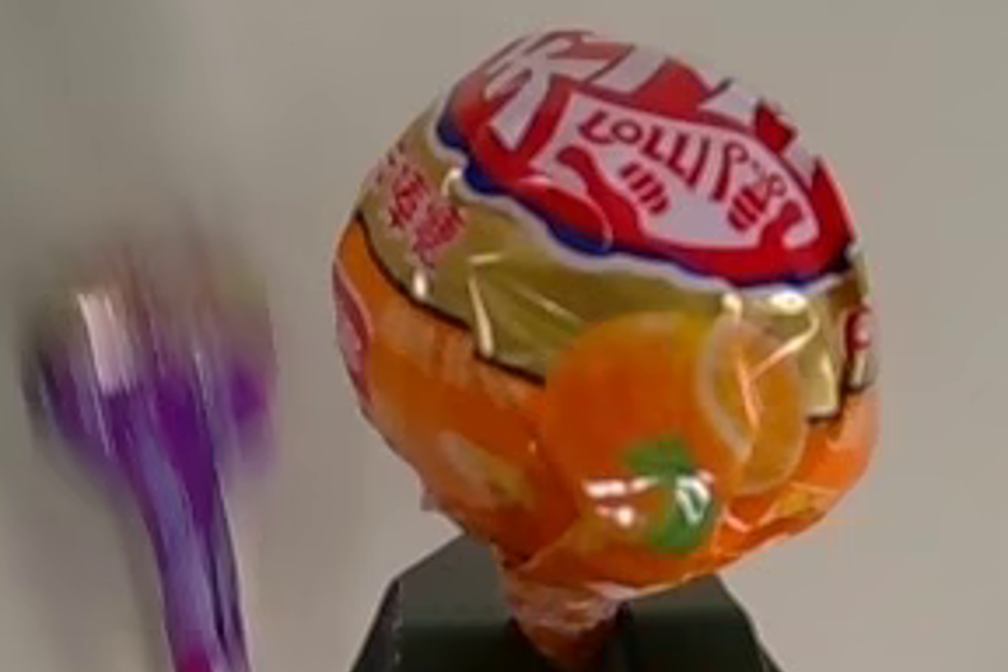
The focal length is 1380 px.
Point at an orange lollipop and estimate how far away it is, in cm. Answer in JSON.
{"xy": [603, 323], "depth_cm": 6.7}
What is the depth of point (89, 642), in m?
0.149
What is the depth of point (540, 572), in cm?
7.2
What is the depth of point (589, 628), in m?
0.078
